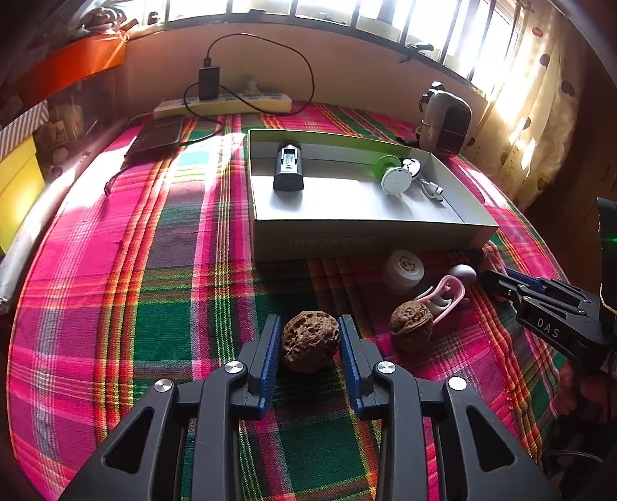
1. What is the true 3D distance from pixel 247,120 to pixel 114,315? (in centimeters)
I'd say 34.2 cm.
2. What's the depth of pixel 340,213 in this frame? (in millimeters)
I'd say 200 mm.
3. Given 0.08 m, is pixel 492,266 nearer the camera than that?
no
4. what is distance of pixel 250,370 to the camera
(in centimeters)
7.7 cm, roughly.
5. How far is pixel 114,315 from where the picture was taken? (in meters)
The depth is 0.109 m.
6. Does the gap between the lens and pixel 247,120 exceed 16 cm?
yes
